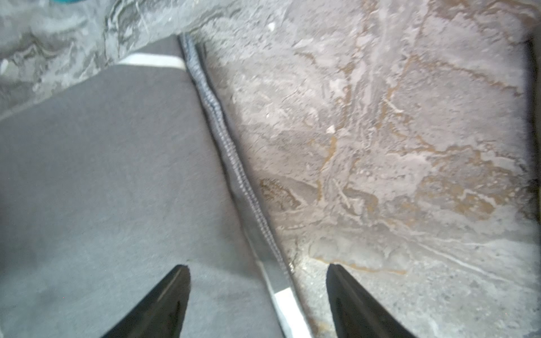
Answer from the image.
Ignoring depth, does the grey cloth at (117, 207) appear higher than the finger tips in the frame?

yes

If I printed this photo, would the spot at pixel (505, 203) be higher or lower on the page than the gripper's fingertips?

higher

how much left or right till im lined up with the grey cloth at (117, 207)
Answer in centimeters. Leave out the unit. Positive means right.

-9.8

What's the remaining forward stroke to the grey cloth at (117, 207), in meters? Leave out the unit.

0.038

